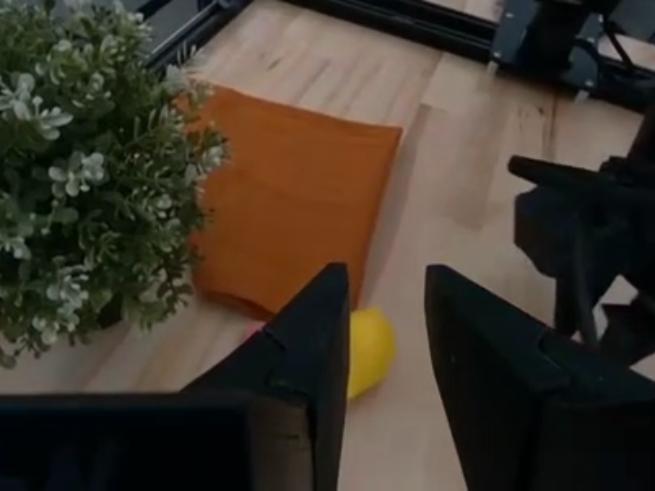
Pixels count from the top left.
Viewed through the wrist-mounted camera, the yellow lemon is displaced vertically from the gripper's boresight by 137 mm down.
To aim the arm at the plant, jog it 138 mm left and 4 mm up.
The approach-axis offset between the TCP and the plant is 106 mm.
